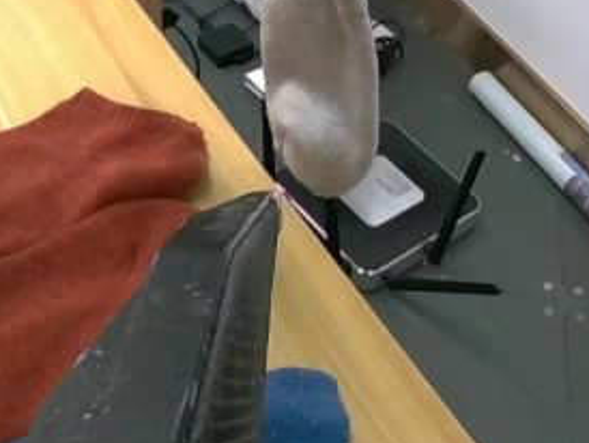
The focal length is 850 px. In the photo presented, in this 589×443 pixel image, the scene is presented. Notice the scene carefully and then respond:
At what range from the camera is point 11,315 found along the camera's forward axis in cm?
35.5

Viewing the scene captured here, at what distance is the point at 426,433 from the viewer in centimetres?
35.9

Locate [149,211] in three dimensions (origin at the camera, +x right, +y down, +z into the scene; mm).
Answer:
(-66, -5, 395)

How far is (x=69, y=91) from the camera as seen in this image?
0.48m

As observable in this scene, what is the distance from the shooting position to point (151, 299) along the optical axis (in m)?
0.07

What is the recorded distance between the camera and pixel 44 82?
18.87 inches

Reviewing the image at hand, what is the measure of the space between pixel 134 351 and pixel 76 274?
0.31 meters

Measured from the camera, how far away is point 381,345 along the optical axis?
38.8 cm

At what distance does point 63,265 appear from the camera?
37.1 centimetres

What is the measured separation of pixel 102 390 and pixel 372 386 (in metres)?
0.31

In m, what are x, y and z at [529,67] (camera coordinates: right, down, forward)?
(0.373, -0.243, 1.297)

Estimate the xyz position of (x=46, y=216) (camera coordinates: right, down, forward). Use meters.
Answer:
(-0.112, -0.003, 0.395)

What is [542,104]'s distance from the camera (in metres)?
1.28

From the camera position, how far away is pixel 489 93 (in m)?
1.32
